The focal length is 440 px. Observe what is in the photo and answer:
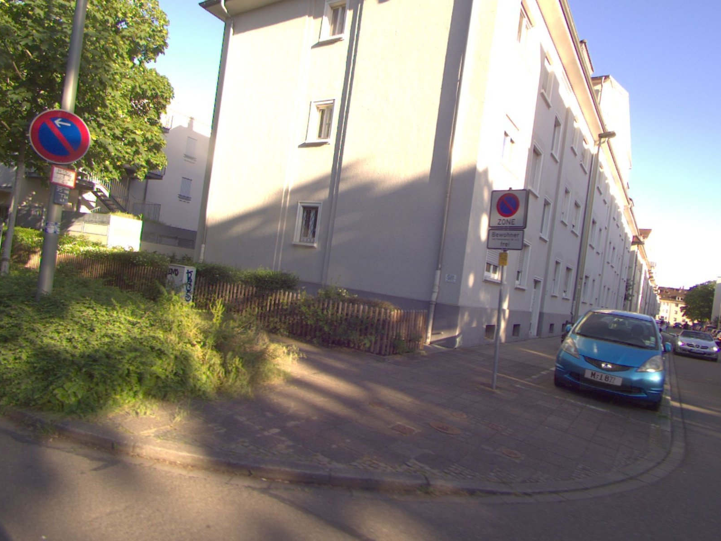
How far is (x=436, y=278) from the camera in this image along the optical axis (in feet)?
35.6

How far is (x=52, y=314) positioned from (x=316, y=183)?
31.1ft

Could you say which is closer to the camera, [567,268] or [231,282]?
[231,282]

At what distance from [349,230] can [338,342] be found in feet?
15.4

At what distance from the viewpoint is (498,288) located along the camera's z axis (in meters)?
12.8

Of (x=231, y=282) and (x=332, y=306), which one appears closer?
(x=332, y=306)

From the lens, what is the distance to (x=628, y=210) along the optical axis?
36466 mm

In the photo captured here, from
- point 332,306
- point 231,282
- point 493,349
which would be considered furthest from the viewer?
point 493,349

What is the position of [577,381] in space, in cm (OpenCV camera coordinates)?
(361, 178, 715)

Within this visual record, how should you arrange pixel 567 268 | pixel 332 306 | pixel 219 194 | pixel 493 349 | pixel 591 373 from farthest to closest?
pixel 567 268 → pixel 219 194 → pixel 493 349 → pixel 332 306 → pixel 591 373

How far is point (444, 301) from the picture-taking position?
10.8 metres

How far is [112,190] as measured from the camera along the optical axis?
2991 centimetres

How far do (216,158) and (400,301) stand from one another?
9.29 meters

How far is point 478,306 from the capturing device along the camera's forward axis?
11523 mm

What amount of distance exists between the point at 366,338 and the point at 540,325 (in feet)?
38.8

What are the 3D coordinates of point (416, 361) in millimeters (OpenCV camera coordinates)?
(1050, 1634, 8195)

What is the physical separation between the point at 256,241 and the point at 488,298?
7.72 m

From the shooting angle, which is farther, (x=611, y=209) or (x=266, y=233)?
(x=611, y=209)

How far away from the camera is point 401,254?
1166cm

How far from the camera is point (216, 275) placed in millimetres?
10671

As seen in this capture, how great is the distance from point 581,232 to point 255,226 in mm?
16474

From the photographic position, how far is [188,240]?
78.2 feet

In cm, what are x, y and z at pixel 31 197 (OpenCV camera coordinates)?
(-1843, -390, 2644)
